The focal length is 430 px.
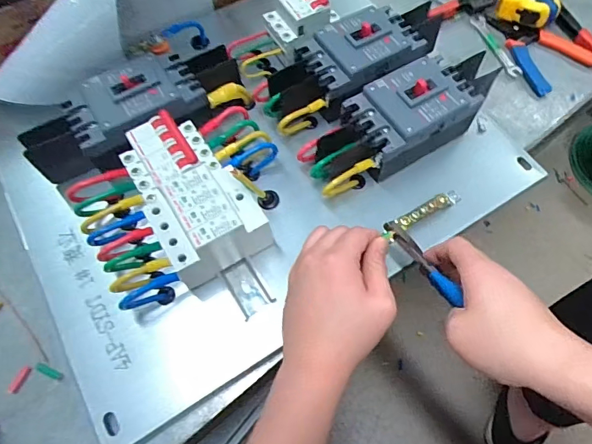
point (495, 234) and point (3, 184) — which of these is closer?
point (3, 184)

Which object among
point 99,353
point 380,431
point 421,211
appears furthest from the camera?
point 380,431

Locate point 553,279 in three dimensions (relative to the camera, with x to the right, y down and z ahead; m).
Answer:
(0.519, 0.116, 0.844)

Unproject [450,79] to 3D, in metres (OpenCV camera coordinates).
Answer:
(0.164, -0.151, 0.451)

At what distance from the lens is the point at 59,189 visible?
46.6cm

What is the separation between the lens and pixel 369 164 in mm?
434

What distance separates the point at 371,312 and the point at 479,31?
1.514 ft

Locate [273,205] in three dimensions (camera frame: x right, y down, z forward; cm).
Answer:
(-2.3, -1.7, 45.4)

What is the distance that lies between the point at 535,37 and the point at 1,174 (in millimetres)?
680

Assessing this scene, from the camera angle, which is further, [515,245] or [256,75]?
[515,245]

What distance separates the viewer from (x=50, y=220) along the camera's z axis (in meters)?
0.449

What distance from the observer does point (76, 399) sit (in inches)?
14.60

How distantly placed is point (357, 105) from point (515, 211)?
2.149ft

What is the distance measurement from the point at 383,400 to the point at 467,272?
502mm

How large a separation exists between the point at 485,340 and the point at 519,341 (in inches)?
0.90

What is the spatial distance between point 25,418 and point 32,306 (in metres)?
0.097

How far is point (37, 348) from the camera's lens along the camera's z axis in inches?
15.54

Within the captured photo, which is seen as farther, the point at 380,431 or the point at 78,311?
the point at 380,431

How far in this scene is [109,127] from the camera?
0.427 m

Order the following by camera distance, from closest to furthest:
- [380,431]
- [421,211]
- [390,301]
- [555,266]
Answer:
[390,301]
[421,211]
[380,431]
[555,266]

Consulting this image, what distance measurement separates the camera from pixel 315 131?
0.494m

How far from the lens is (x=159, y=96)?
441 millimetres

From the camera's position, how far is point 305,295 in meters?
0.342
